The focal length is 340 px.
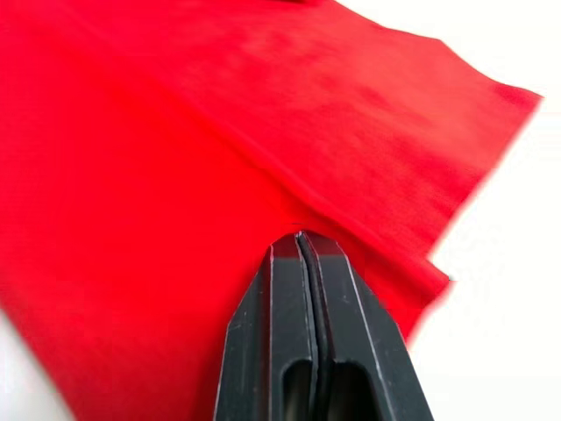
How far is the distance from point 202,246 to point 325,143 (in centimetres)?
5.4

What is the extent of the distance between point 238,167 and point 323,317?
2.52 inches

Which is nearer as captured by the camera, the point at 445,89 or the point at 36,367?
the point at 36,367

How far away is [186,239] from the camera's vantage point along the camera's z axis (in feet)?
0.323

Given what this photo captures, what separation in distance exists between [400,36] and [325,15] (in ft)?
0.148

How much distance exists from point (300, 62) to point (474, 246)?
0.344 ft

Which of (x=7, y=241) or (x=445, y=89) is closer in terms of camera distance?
(x=7, y=241)

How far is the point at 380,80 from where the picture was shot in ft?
0.508

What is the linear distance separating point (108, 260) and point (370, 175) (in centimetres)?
8.2

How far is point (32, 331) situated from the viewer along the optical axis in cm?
8.1

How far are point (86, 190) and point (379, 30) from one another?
17.9 cm

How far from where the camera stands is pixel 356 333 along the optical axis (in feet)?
0.192

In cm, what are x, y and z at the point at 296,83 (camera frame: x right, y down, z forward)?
(0.7, -5.1, 14.2)

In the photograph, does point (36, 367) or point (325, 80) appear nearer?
point (36, 367)

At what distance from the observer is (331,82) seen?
0.146 m

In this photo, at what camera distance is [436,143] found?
0.128 m

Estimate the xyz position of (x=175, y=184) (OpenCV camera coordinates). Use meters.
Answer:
(-0.033, -0.007, 0.109)

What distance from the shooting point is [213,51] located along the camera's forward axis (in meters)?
0.151

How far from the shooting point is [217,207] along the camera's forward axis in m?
0.105

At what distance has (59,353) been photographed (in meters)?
0.079

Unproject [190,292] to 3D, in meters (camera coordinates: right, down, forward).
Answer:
(-0.023, 0.022, 0.089)
